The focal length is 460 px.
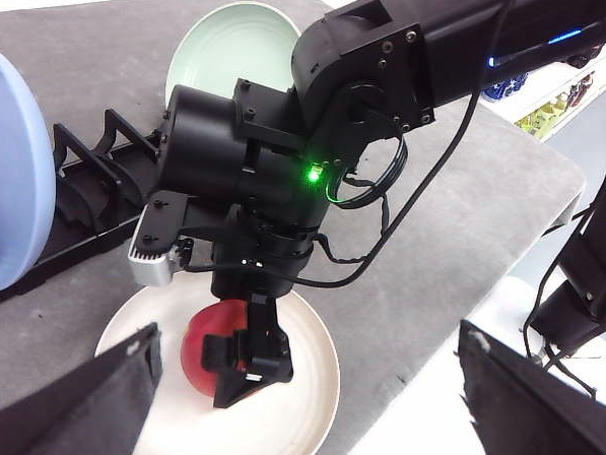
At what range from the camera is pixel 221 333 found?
1.093 ft

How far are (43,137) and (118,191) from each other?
0.396 ft

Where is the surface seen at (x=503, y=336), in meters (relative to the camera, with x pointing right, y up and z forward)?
(0.227, -0.123, 0.521)

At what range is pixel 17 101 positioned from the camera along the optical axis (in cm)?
31.0

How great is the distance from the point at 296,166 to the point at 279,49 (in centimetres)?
32.6

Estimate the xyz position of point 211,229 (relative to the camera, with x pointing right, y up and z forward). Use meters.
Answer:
(-0.058, -0.001, 0.291)

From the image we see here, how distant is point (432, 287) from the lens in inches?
21.43

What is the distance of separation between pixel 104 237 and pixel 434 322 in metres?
0.357

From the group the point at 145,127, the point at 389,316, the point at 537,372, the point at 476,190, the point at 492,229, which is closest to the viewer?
the point at 537,372

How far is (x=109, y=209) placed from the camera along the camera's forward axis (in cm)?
45.3

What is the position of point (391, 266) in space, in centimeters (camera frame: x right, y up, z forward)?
(10.6, -4.7, 55.2)

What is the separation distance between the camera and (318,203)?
0.936 feet

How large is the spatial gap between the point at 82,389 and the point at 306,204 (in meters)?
0.202

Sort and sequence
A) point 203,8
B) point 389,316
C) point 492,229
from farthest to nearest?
1. point 203,8
2. point 492,229
3. point 389,316

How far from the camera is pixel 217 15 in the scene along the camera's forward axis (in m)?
0.566

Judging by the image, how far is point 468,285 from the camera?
0.562m

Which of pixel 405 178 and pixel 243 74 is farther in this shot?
pixel 405 178

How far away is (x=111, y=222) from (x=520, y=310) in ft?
1.551

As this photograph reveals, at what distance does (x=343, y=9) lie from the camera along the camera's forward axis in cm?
24.6

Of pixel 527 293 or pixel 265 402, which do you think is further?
pixel 527 293

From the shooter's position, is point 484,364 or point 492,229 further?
point 492,229

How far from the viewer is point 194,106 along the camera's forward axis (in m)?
0.254

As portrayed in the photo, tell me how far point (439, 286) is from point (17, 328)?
1.410 ft
